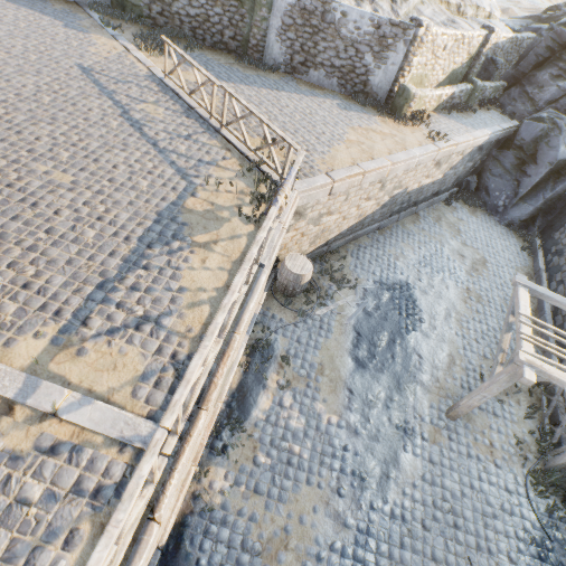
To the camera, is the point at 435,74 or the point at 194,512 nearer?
the point at 194,512

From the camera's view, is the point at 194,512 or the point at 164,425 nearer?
the point at 164,425

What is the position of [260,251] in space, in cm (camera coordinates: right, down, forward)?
(-45, -62, 691)

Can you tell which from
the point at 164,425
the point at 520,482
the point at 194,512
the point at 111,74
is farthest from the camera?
the point at 111,74

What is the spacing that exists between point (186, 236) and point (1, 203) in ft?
11.7

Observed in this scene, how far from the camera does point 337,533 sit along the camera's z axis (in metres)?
7.57

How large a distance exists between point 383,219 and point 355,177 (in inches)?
181

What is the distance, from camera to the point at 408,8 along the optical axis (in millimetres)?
18216

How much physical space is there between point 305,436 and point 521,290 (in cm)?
680

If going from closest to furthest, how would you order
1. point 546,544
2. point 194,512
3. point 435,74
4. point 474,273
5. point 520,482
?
point 194,512 < point 546,544 < point 520,482 < point 474,273 < point 435,74

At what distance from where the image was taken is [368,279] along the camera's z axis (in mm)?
12923

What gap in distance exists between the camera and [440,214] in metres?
17.1

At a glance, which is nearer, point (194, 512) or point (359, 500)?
point (194, 512)

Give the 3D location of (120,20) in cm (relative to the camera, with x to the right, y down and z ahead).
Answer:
(-695, -1119, 1497)

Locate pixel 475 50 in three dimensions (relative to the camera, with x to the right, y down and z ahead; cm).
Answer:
(917, -1107, 1693)

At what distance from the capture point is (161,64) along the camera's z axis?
1298cm

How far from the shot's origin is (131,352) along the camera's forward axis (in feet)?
18.3

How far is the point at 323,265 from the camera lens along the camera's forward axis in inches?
505

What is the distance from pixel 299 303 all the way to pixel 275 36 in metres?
11.2

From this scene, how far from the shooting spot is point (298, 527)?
7467 mm

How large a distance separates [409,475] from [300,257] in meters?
6.45

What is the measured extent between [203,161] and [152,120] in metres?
2.36

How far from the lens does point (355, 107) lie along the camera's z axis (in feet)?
47.8
